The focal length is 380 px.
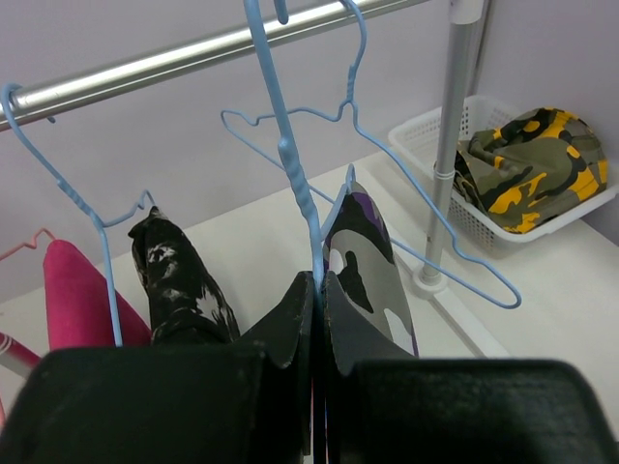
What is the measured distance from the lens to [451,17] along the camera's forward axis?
305 mm

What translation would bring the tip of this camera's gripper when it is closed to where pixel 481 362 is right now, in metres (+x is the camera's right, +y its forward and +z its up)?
(0.014, -0.116, 0.008)

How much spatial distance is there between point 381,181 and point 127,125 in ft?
1.642

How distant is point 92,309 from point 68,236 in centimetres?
36.5

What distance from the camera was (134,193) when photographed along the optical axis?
2.263ft

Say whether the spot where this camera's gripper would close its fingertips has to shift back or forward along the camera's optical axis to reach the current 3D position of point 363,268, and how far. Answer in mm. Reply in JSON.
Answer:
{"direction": "forward", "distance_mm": 117}

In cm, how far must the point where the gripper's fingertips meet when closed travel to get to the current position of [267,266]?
56.6

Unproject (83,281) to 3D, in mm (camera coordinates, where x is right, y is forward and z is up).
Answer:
(-265, 430, -56)

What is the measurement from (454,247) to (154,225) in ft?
1.562

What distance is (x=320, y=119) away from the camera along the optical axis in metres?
0.759

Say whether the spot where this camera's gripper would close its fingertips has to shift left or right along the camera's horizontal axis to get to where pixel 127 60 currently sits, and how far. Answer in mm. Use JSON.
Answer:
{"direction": "left", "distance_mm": 121}

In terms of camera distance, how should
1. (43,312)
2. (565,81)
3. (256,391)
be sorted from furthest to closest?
1. (43,312)
2. (565,81)
3. (256,391)

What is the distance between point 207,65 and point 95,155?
463 mm

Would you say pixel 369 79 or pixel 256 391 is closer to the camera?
pixel 256 391

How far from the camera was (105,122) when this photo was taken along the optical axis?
0.589 meters

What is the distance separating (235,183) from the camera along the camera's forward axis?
771 millimetres

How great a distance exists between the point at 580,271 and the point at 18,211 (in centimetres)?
93.8

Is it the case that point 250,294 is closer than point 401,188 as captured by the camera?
Yes

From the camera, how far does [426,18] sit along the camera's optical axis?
711 millimetres

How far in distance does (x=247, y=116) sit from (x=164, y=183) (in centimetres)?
19.7

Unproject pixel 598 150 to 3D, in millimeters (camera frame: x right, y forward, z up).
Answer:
(462, 609, 134)

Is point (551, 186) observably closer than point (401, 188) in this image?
Yes

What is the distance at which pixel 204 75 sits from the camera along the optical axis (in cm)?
60.8

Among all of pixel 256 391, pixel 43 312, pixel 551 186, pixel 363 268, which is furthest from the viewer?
pixel 43 312

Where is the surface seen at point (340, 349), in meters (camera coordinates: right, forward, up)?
(0.005, 0.075, -0.023)

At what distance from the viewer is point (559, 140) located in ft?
1.958

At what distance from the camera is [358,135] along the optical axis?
2.715ft
